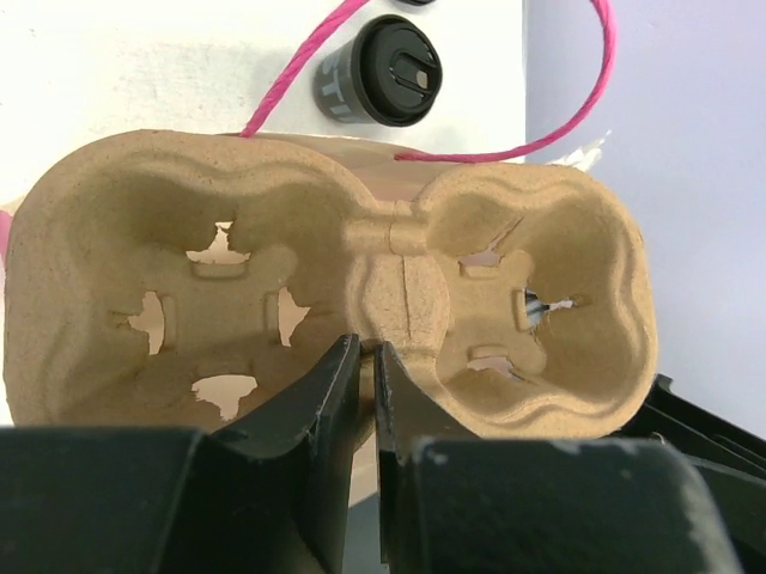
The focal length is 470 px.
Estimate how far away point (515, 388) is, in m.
0.193
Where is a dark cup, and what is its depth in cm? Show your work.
Location: (381, 78)
Edge pixels: (335, 119), (430, 42)
Size in the image = sqrt((430 - 335)^2 + (119 - 42)^2) = 122 px
True size: about 10.8 cm
Distance = focal length * true size / size in the image = 470 * 10.8 / 122 = 41.6 cm
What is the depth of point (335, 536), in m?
0.108
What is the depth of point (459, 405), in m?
0.162
